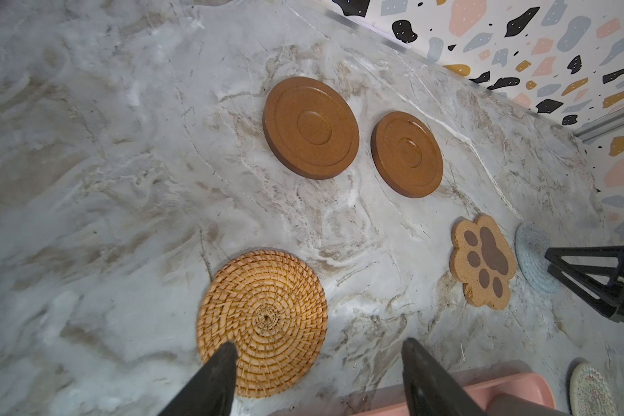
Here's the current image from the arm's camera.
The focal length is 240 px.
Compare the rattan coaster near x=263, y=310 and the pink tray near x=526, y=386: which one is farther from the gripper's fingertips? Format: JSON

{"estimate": "pink tray"}

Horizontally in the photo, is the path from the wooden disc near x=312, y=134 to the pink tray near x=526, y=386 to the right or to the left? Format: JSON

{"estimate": "right"}

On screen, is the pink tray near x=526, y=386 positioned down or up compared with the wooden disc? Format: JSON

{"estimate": "down"}

